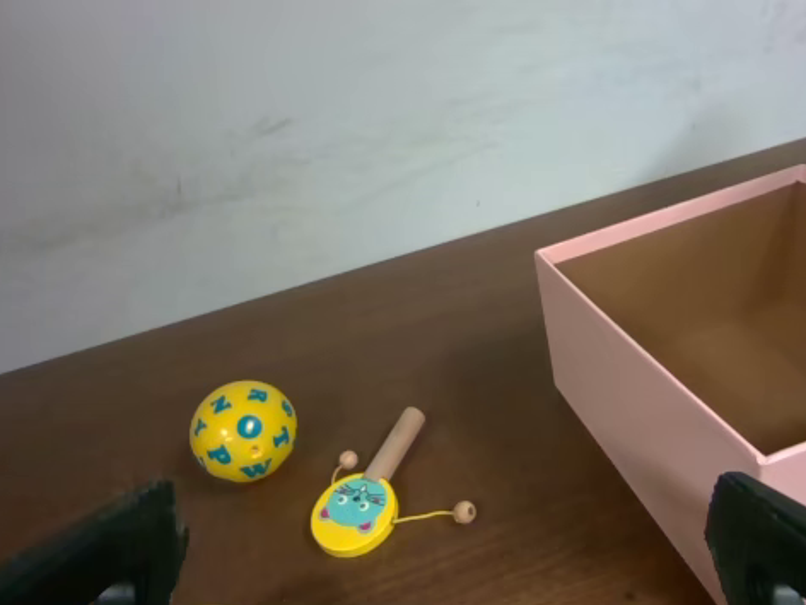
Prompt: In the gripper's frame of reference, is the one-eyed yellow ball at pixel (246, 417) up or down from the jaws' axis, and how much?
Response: Move 13.2 centimeters down.

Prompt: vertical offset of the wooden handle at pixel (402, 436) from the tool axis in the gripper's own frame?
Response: You'd move 15.3 centimeters down.

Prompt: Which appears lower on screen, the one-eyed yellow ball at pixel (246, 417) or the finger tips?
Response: The finger tips are lower in the image.

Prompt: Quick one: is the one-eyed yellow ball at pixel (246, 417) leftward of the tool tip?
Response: Yes

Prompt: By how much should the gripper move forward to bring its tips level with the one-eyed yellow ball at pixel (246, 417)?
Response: Around 19.8 centimeters to go.

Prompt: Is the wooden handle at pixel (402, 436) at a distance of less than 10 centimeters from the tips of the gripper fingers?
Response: No

